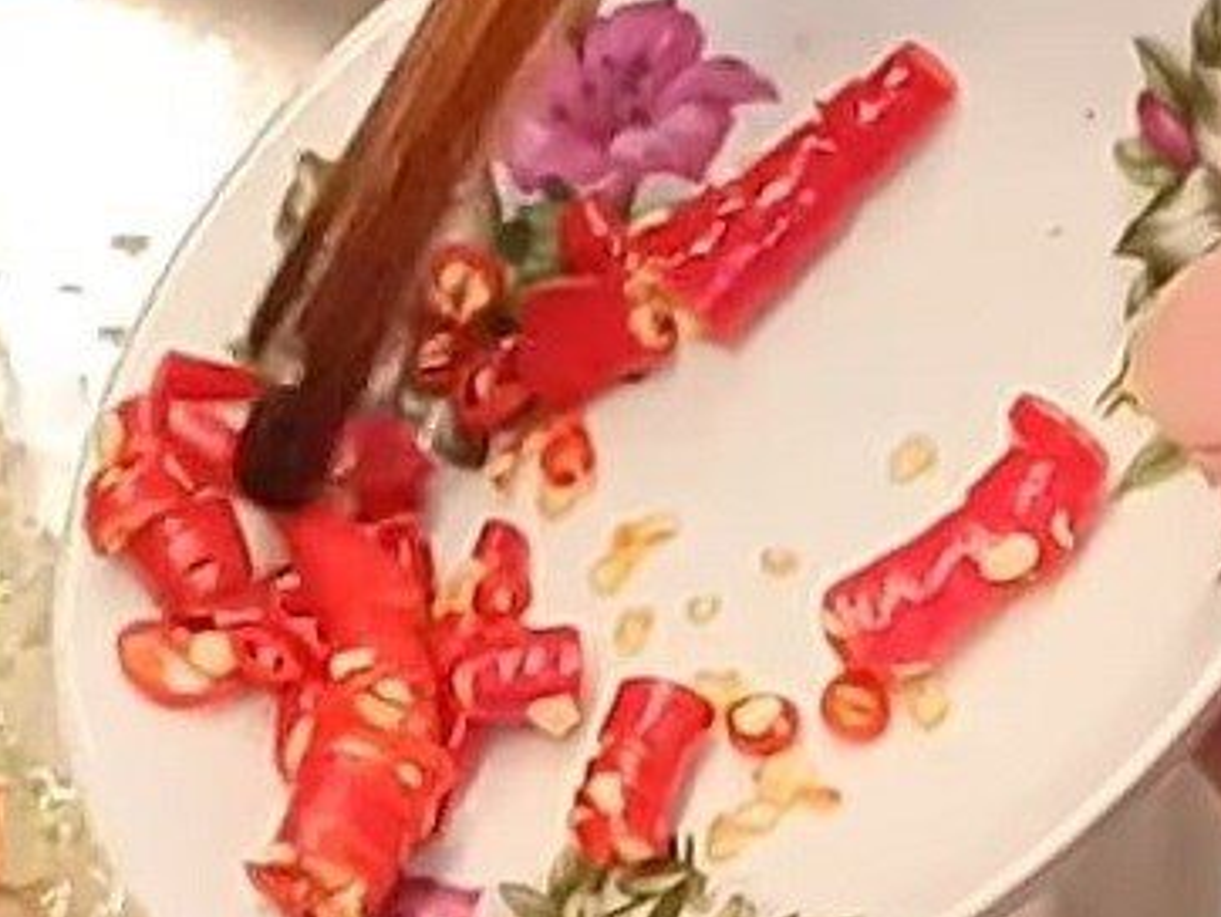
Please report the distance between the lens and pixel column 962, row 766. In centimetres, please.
34.8cm.
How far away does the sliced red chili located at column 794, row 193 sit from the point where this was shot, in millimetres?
373mm.
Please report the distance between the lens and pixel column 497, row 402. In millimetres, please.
381mm.
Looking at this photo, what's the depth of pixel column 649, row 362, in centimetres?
37.7cm.
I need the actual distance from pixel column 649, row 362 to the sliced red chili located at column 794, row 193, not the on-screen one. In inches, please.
0.6in.
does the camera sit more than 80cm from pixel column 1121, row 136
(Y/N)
N.
